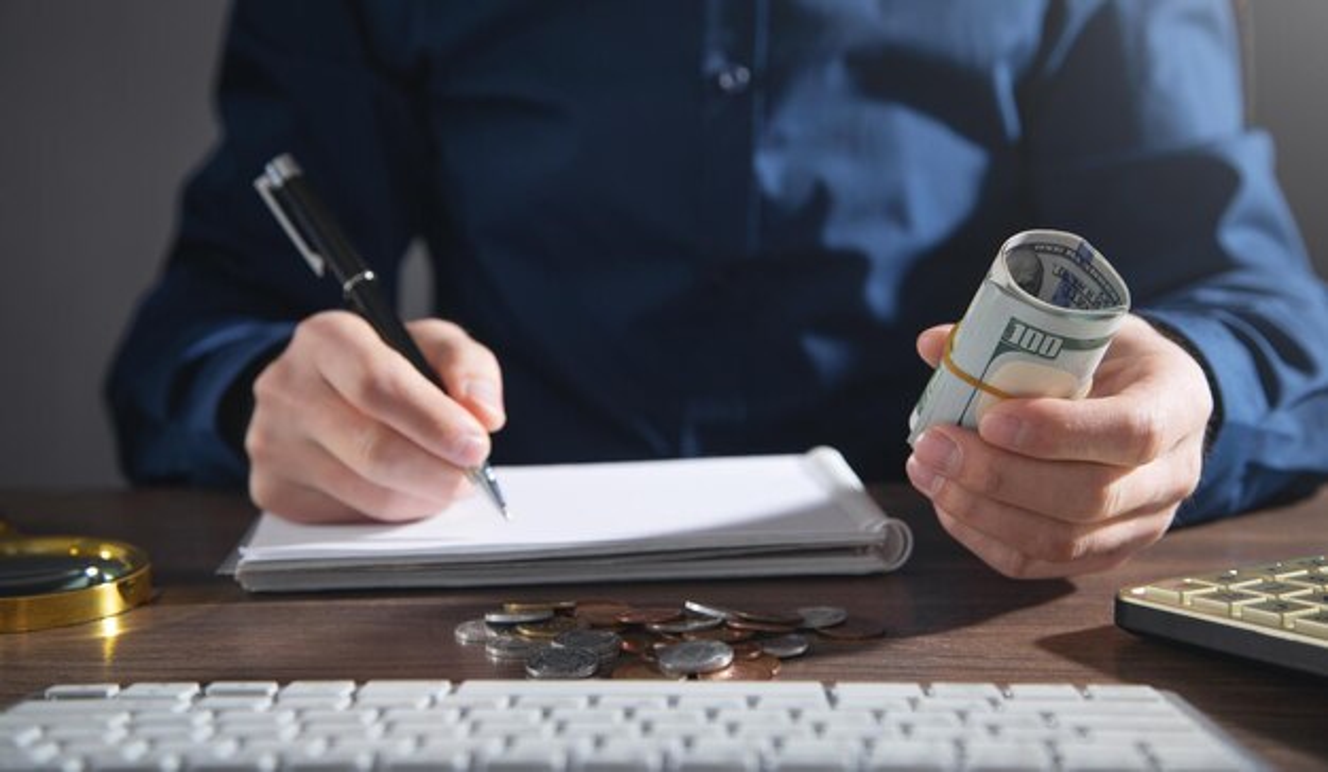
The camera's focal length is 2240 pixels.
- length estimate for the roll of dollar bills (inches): 3
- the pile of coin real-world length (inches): 4
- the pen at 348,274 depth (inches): 29
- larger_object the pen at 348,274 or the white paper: white paper
